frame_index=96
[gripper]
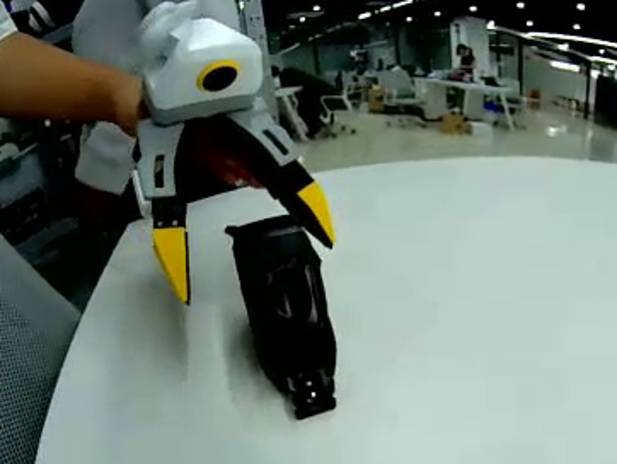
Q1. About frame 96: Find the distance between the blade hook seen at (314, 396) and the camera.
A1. 0.190 meters

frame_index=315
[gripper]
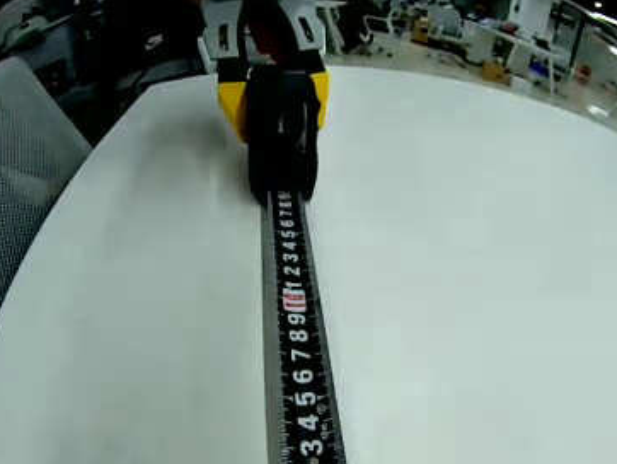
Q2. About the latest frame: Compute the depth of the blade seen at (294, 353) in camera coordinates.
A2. 0.148 meters

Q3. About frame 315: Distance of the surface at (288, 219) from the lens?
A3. 0.221 meters

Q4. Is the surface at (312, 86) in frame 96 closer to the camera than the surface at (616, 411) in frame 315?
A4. nope

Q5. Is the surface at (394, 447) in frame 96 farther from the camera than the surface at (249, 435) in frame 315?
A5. yep

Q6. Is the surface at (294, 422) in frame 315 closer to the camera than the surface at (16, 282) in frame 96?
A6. yep

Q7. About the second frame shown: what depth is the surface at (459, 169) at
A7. 0.283 meters

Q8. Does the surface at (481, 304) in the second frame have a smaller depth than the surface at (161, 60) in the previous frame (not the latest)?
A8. yep

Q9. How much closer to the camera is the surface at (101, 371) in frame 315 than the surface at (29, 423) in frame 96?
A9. 0.063 meters

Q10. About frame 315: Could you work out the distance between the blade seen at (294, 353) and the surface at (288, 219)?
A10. 0.095 meters

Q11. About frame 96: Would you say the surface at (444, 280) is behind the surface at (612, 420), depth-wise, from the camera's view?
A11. yep

